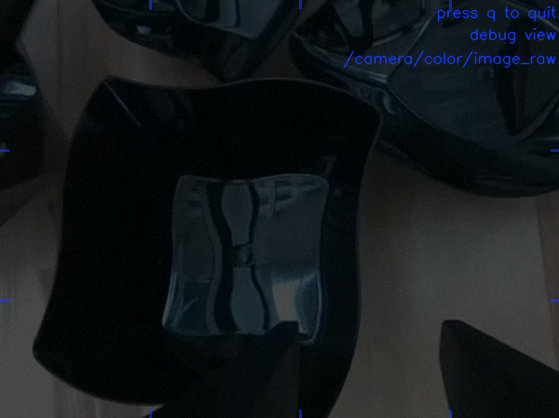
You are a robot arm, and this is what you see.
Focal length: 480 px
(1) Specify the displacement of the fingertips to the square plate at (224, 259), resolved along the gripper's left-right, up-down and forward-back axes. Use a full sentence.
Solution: In the tool frame, the square plate at (224, 259) is offset from the fingertips by 4.5 cm left, 0.3 cm up and 5.2 cm forward.
